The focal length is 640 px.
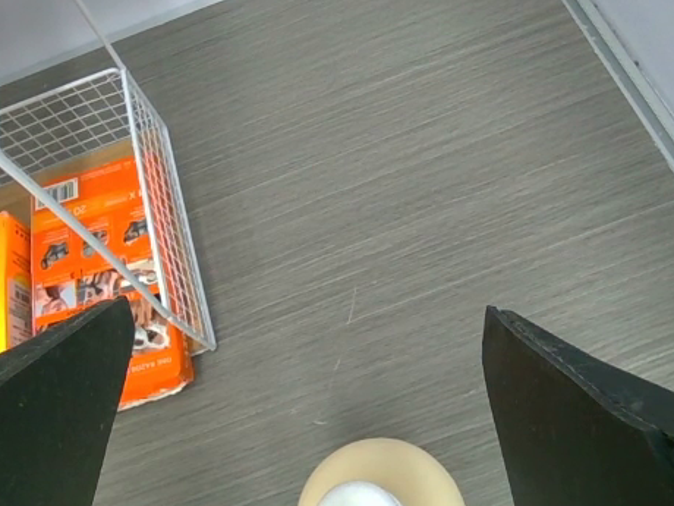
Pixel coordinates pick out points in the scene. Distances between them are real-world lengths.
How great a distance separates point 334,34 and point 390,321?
0.833 ft

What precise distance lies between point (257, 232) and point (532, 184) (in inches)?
7.87

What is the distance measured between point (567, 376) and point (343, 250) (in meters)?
0.352

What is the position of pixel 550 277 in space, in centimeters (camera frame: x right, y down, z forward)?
(14.0, 1.6, 42.1)

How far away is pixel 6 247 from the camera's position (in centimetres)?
43.3

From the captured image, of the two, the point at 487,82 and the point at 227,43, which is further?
the point at 227,43

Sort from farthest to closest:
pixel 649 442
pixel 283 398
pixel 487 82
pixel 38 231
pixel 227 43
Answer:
pixel 227 43 → pixel 487 82 → pixel 38 231 → pixel 283 398 → pixel 649 442

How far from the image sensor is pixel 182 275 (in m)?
0.437

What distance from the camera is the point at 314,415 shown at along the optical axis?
1.344 feet

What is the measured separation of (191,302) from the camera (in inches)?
17.10

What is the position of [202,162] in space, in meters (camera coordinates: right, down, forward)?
(-0.107, -0.072, 0.500)

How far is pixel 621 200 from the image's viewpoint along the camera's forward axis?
1.424 feet

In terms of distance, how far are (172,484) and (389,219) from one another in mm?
231

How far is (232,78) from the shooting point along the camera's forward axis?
1.733 feet

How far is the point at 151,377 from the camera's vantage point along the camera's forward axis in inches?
15.66

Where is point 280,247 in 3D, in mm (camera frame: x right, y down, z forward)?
(-41, -4, 460)

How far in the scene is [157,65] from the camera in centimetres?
54.8

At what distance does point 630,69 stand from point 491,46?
104 mm

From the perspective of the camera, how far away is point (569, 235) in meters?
0.430

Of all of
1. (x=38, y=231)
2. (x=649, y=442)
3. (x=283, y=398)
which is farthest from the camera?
(x=38, y=231)

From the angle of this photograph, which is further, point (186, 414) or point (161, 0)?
point (161, 0)

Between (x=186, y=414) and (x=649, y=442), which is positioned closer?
(x=649, y=442)

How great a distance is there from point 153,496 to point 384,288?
0.669 feet
